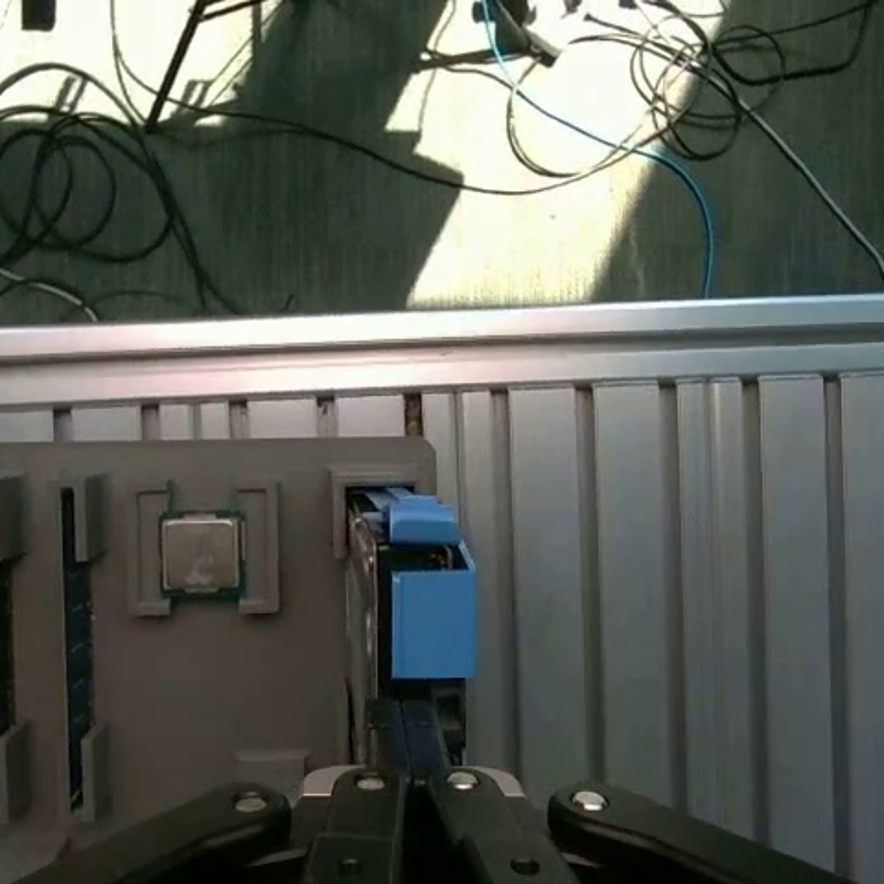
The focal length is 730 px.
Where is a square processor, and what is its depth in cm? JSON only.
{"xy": [201, 555], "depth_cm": 31.2}
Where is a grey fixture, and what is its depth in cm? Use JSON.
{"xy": [299, 684], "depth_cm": 32.7}
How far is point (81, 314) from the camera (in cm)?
115.9
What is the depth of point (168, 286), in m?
1.161
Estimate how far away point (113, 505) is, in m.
0.319
